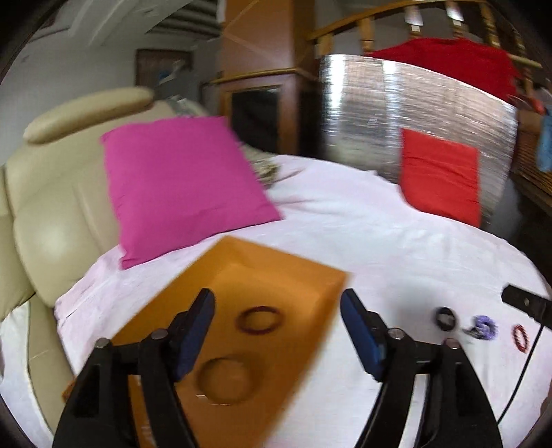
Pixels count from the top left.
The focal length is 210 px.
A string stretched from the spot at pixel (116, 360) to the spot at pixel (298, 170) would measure 0.627 m.
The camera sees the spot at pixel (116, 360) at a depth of 0.052 m.
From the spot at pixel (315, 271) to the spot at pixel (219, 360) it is 0.164 m.
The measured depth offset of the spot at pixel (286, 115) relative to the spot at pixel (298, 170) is 0.166 m.
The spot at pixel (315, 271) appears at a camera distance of 0.265 m.
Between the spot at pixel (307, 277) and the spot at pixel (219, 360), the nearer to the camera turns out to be the spot at pixel (219, 360).
